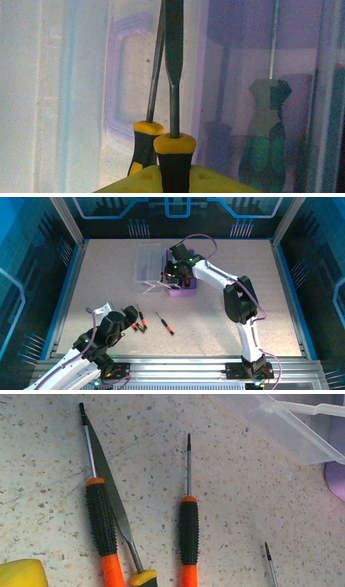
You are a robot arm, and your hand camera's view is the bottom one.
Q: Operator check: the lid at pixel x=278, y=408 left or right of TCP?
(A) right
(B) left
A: A
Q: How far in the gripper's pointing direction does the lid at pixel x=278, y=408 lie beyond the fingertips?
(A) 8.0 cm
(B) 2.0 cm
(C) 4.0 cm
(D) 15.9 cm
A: D
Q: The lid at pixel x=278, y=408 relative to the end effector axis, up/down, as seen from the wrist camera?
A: up: 0.3 cm
